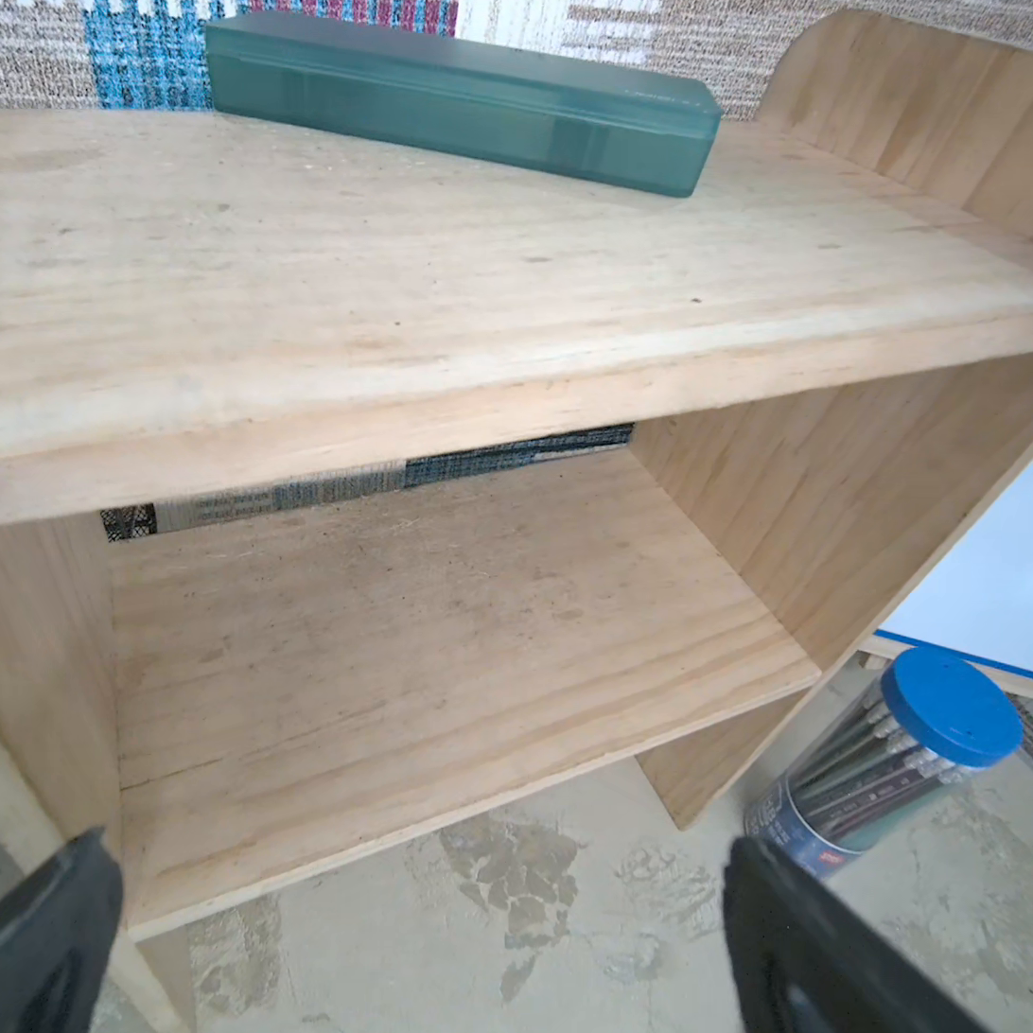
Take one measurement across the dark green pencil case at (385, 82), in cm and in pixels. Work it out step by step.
Real size ≈ 17.8 cm
Endpoints: (205, 48), (713, 144)
Size in the image = sqrt((713 - 205)^2 + (144 - 48)^2) = 517 px
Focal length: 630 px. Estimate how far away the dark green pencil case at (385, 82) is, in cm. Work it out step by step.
Distance from the camera = focal length * real size / size in the image = 630 * 17.8 / 517 = 21.7 cm
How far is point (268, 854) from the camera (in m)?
0.268
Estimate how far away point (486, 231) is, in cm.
18.2
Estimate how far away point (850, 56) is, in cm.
29.0
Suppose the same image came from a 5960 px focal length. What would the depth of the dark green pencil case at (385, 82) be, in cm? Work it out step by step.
Distance from the camera = focal length * real size / size in the image = 5960 * 17.8 / 517 = 205.2 cm
